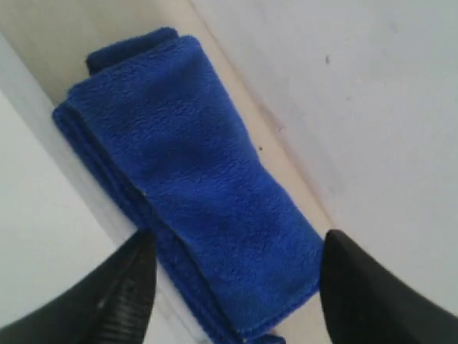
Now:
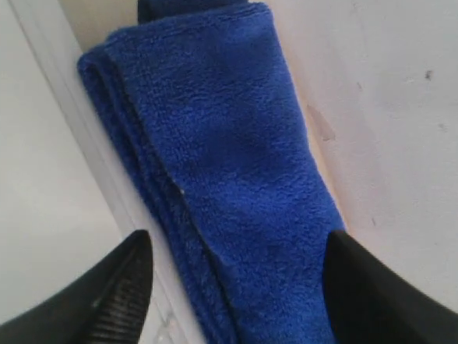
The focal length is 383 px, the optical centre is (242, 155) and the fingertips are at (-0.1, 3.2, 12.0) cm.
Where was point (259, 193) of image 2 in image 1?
[201, 183]
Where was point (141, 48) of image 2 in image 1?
[90, 96]
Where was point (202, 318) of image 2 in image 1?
[181, 289]
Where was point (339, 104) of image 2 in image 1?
[279, 99]
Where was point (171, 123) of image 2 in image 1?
[124, 145]
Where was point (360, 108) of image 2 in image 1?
[292, 98]
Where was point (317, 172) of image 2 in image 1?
[254, 157]
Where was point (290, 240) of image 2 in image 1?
[235, 215]
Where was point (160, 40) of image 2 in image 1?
[101, 87]
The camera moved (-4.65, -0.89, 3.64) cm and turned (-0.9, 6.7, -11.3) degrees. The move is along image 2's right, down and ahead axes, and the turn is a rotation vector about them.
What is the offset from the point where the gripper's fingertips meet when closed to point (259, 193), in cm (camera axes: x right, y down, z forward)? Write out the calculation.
Match in image 1: (201, 183)
Lens distortion: small
With the camera's turn undone = (201, 183) rotated by (0.9, -6.7, 11.3) degrees = (151, 164)
Disparity in x = 151 - 259 = -108 px
Pixels from centre = 151 - 242 = -91 px
Depth = (focal length * move right - pixels from centre * move ahead) / disparity = (383 * (-4.65) - (-91) * 3.64) / (-108) = (-1780.95 - (-331.24)) / (-108) = -1449.71 / (-108) = 13.4 cm
Right of the camera = (x - centre x) * depth / focal length = (259 - 242) * 13.4 / 383 = 0.6 cm
Down from the camera = (y - centre y) * depth / focal length = (193 - 155) * 13.4 / 383 = 1.3 cm
From the fingertips = (right, down, depth) - fingertips = (0.6, 1.3, 13.4) - (-0.1, 3.2, 12.0) = (0.7, -1.9, 1.4) cm
Between the fingers? no
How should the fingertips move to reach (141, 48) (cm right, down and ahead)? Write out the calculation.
Match in image 1: (90, 96)
Lens distortion: small
With the camera's turn undone = (90, 96) rotated by (0.9, -6.7, 11.3) degrees = (51, 52)
Disparity in x = 51 - 141 = -90 px
Pixels from centre = 51 - 242 = -191 px
Depth = (focal length * move right - pixels from centre * move ahead) / disparity = (383 * (-4.65) - (-191) * 3.64) / (-90) = (-1780.95 - (-695.24)) / (-90) = -1085.71 / (-90) = 12.1 cm
Right of the camera = (x - centre x) * depth / focal length = (141 - 242) * 12.1 / 383 = -3.2 cm
Down from the camera = (y - centre y) * depth / focal length = (48 - 155) * 12.1 / 383 = -3.4 cm
From the fingertips = (right, down, depth) - fingertips = (-3.2, -3.4, 12.1) - (-0.1, 3.2, 12.0) = (-3.1, -6.6, 0.1) cm
Between the fingers? no
